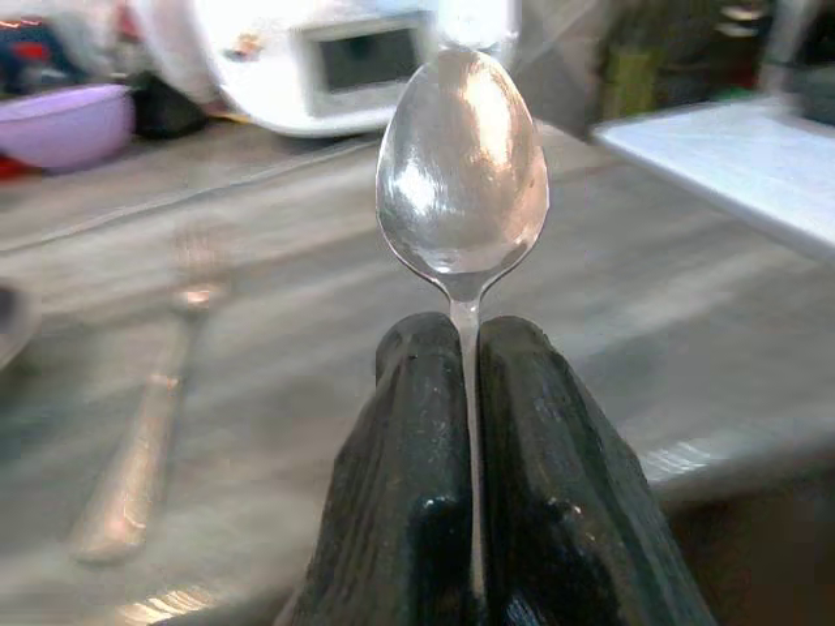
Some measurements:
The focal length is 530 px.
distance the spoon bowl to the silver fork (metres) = 0.16
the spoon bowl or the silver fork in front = spoon bowl
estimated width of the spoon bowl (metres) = 0.04
